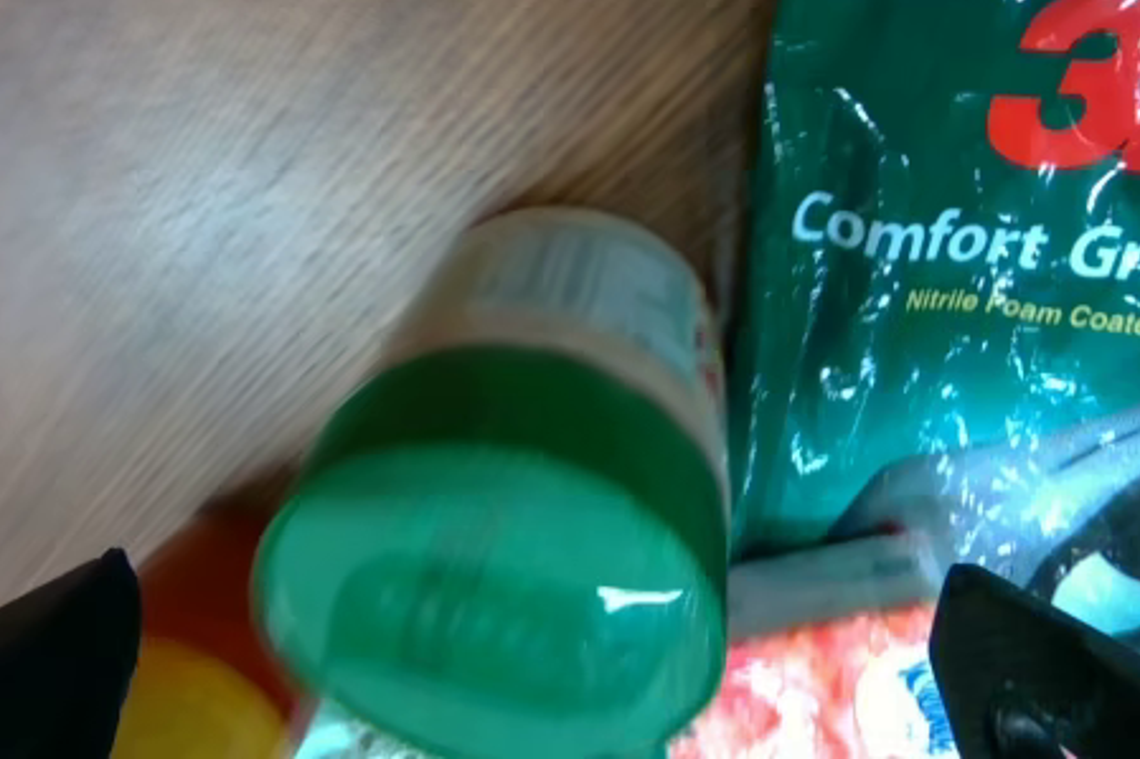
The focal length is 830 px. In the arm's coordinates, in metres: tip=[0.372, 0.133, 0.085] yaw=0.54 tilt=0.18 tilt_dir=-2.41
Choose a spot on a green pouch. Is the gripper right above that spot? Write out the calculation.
Green pouch: at (1047, 351)
Where the gripper would land: (550, 535)
Gap right in the image ≈ 0.084 m
Gap up in the image ≈ -0.005 m (as if seen from straight overhead; perspective puts the point's pixel above the landing spot)
Image right, in the arm's axes = (cos(yaw), sin(yaw)) = (cos(0.54), sin(0.54)) = (0.858, 0.514)
Image up, in the arm's axes = (-sin(yaw), cos(yaw)) = (-0.514, 0.858)
Move = gap right × image right + gap up × image up = 0.084 × (0.858, 0.514) + (-0.005) × (-0.514, 0.858) = (0.075, 0.039) m
Goal = tip + move = (0.372, 0.133) + (0.075, 0.039) = (0.447, 0.172) m
Distance to move = √(0.075² + 0.039²) = 0.085 m
Lined up (within 0.02 m)? 0.085 ≥ 0.02, so no
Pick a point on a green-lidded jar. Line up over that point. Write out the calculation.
Green-lidded jar: at (488, 564)
Where the gripper would land: (550, 535)
Gap right in the image ≈ -0.008 m
Gap up in the image ≈ -0.005 m
Image right, in the arm's axes = (cos(yaw), sin(yaw)) = (cos(0.54), sin(0.54)) = (0.858, 0.514)
Image up, in the arm's axes = (-sin(yaw), cos(yaw)) = (-0.514, 0.858)
Move = gap right × image right + gap up × image up = -0.008 × (0.858, 0.514) + (-0.005) × (-0.514, 0.858) = (-0.004, -0.008) m
Goal = tip + move = (0.372, 0.133) + (-0.004, -0.008) = (0.368, 0.125) m
Distance to move = √((-0.004)² + (-0.008)²) = 0.009 m
Lined up already (within 0.02 m)? 0.009 < 0.02, so yes
